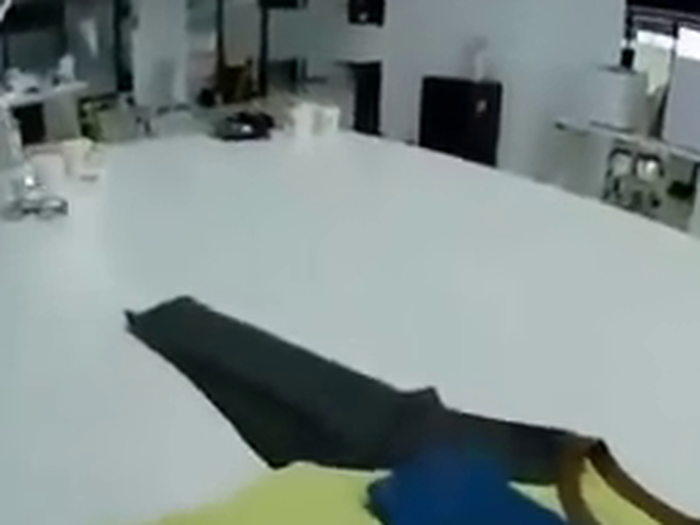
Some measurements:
What is the true 3D distance from the spot at <75, 222> to the grey sleeve at <293, 395>?
About 63.4 cm.
distance from camera to the grey sleeve at <293, 395>?
About 46.9 cm.
How far is the spot at <12, 436> from where the picture was taken?
About 39.5 cm.
If you measured straight from the spot at <12, 436> to the spot at <676, 6> with a ruler, what would you get?
About 719.1 cm.
Q: distance between the spot at <9, 241> and the spot at <395, 277>?
About 62.0 cm.
camera to the spot at <676, 6> distance pls
About 545.8 cm.
